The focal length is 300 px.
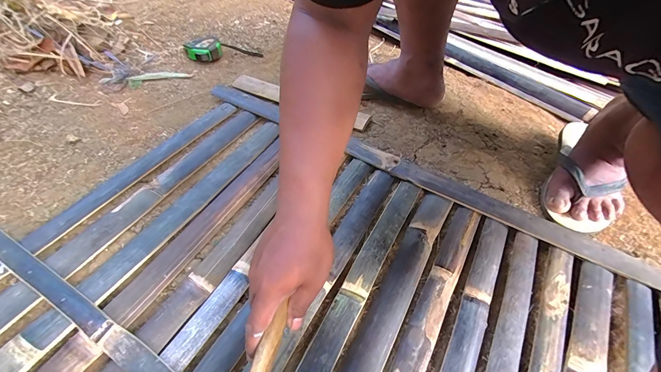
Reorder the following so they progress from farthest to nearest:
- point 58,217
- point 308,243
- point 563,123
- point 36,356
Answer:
point 563,123 > point 58,217 > point 36,356 > point 308,243

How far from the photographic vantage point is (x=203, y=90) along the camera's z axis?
2.250 ft

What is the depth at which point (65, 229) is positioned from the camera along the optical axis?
1.431ft

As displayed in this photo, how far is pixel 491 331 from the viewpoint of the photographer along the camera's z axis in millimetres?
375

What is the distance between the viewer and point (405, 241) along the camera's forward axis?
45.1 cm

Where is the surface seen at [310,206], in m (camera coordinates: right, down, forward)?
(-0.020, 0.021, 0.306)

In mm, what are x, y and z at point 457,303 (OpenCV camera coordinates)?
(167, 155, 396)

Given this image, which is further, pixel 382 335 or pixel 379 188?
pixel 379 188

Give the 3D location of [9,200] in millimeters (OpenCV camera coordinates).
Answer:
(-512, 23, 480)

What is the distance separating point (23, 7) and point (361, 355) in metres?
0.967

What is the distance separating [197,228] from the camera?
0.445 meters

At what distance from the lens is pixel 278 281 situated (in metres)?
0.288

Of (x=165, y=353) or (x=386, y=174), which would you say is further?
(x=386, y=174)

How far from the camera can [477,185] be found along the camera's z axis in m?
0.522

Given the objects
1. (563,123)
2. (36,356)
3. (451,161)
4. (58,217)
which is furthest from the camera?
(563,123)

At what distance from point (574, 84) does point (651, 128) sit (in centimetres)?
47.7

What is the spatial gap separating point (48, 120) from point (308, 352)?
663mm

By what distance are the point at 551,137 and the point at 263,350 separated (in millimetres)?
708

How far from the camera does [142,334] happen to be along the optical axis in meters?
0.352

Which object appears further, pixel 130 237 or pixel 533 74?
pixel 533 74

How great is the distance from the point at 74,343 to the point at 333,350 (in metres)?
0.296

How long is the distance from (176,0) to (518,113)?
108.6 centimetres

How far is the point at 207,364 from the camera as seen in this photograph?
13.28 inches
